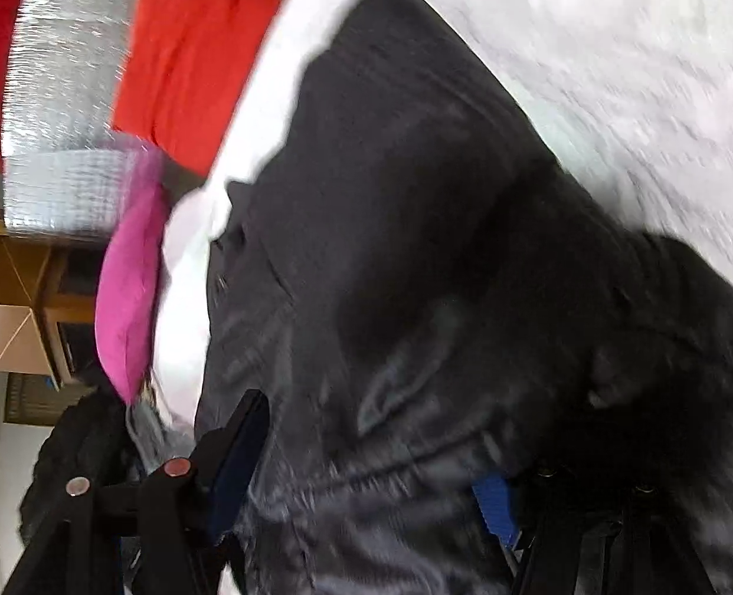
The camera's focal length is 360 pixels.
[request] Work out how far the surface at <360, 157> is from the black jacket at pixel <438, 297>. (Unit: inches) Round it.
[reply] roughly 3 in
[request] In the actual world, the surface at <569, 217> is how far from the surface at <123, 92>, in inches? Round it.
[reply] roughly 35 in
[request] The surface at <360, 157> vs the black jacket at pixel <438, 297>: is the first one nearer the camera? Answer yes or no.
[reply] no
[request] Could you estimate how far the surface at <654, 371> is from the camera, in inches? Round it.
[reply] roughly 3 in
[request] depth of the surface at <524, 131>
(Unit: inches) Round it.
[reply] roughly 4 in
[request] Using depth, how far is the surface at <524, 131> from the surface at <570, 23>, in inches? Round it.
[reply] roughly 2 in
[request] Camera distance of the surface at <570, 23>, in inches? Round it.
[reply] roughly 4 in
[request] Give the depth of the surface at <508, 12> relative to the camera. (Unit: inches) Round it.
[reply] roughly 4 in
